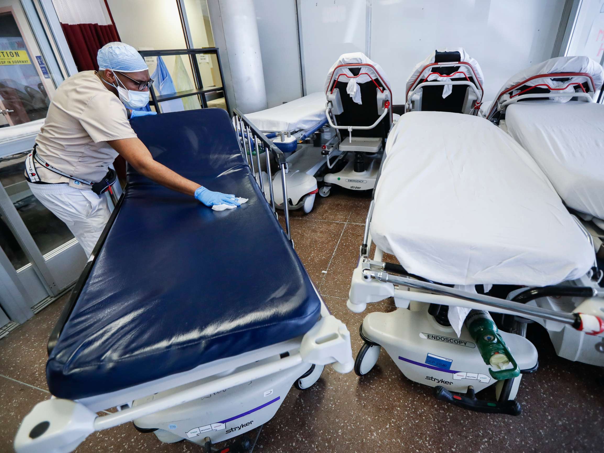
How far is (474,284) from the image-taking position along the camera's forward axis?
905 millimetres

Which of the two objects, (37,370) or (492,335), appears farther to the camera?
(37,370)

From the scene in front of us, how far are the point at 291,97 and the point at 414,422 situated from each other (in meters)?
4.15

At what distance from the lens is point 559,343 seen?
1334 mm

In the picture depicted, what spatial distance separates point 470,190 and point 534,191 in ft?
0.72

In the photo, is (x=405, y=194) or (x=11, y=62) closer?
(x=405, y=194)

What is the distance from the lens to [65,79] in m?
2.16

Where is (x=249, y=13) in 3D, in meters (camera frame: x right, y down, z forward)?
(-0.59, -2.36, 3.36)

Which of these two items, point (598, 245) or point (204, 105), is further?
point (204, 105)

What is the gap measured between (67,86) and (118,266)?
965mm

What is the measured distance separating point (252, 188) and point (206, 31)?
3950 millimetres

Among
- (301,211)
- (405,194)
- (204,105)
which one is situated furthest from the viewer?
(204,105)

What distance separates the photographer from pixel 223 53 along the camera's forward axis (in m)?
3.45

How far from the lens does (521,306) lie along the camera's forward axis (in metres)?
0.84

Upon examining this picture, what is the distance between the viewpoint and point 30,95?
2140 millimetres

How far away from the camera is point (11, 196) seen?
209 centimetres

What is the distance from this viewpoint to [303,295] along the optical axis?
91 centimetres

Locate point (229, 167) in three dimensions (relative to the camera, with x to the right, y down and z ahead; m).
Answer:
(-0.48, -0.39, 2.00)

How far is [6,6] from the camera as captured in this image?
1.94 meters

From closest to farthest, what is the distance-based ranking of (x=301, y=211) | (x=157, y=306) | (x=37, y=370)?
(x=157, y=306), (x=37, y=370), (x=301, y=211)

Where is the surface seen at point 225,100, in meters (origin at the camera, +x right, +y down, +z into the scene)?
(-0.92, -1.52, 3.64)

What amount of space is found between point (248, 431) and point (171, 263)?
0.71m

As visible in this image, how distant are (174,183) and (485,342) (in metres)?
1.50
